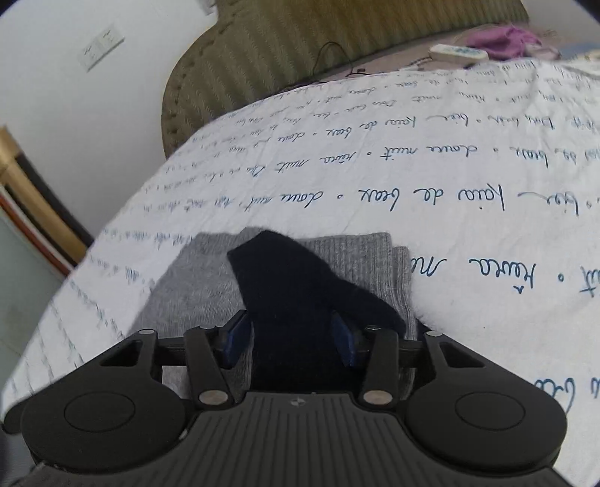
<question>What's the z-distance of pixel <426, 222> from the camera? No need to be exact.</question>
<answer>Pixel <426, 222> sits about 18 centimeters away.</answer>
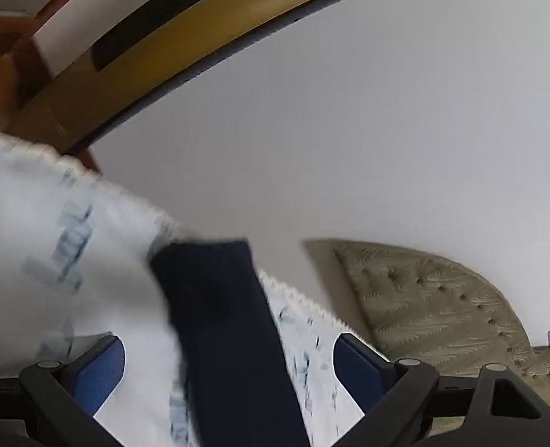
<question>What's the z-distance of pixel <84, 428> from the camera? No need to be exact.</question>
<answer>Pixel <84, 428> sits about 6 centimeters away.</answer>
